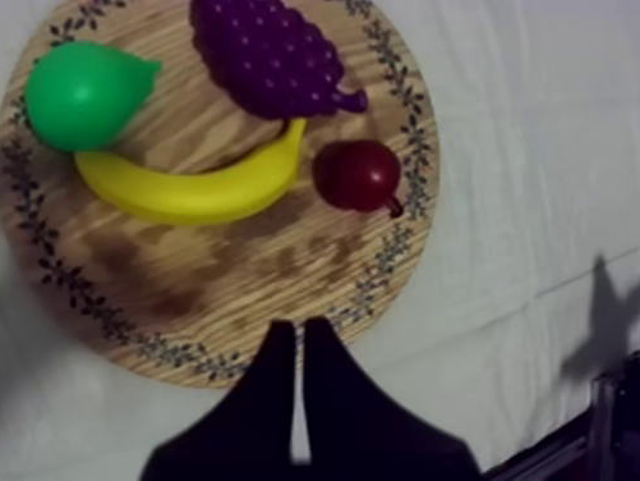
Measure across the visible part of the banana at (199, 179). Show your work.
Physical size ≈ 13.1 cm
Edges: (99, 195), (297, 165)
Size in the image = √((297 - 99)² + (195 - 165)²) = 200 px
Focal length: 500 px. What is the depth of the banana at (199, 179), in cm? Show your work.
Depth = focal length × physical size / size in the image = 500 × 13.1 / 200 = 32.8 cm
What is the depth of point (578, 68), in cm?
44.6
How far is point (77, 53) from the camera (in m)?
0.248
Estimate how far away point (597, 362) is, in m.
0.475
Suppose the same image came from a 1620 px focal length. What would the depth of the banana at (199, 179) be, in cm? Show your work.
Depth = focal length × physical size / size in the image = 1620 × 13.1 / 200 = 106.1 cm
